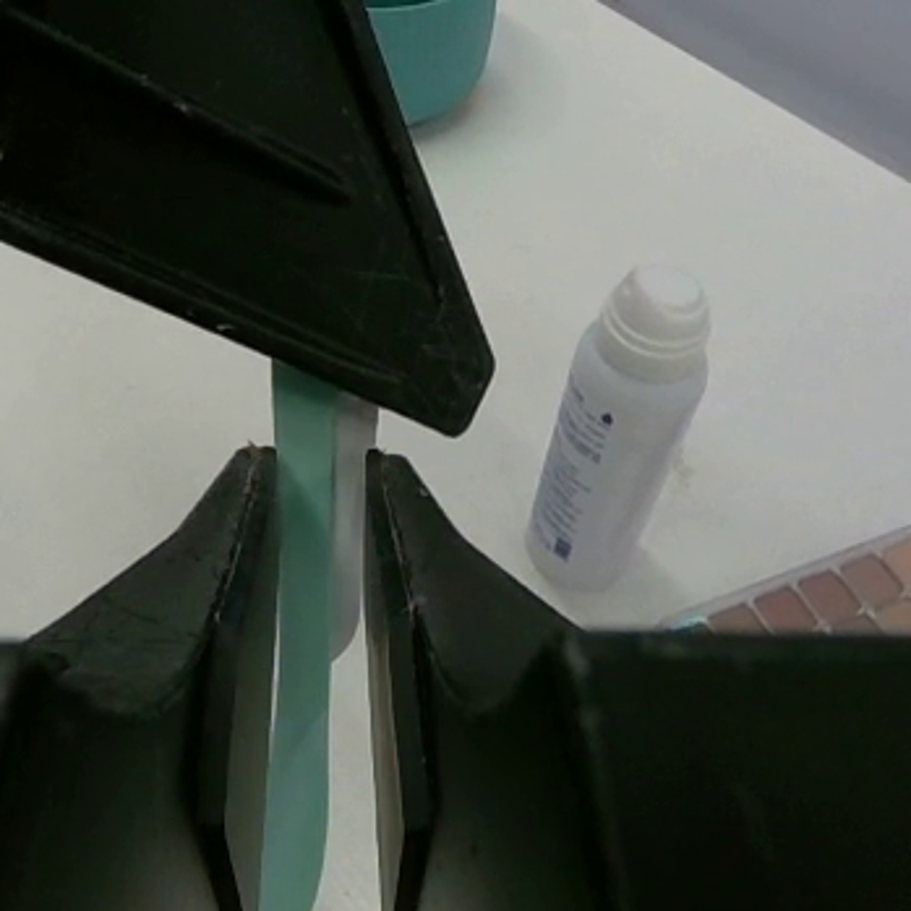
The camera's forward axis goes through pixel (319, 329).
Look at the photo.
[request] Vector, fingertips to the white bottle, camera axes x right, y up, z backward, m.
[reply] 0.098, 0.009, -0.169
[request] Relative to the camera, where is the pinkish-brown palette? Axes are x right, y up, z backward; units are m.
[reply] 0.231, -0.102, -0.410
